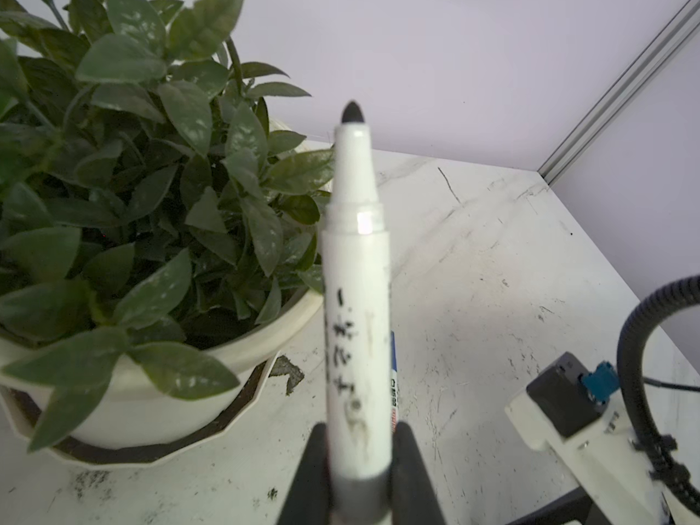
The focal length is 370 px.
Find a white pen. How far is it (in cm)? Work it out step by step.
Pixel: (349, 397)
Edge pixels: (326, 337), (389, 335)
Apparent size = sqrt((389 - 326)^2 + (337 - 335)^2) = 63 px
Real size ≈ 1.1 cm
Depth = focal length * real size / apparent size = 370 * 1.1 / 63 = 6.5 cm
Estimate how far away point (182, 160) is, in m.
0.142
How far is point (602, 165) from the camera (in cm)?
67.6
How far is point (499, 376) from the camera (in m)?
0.362
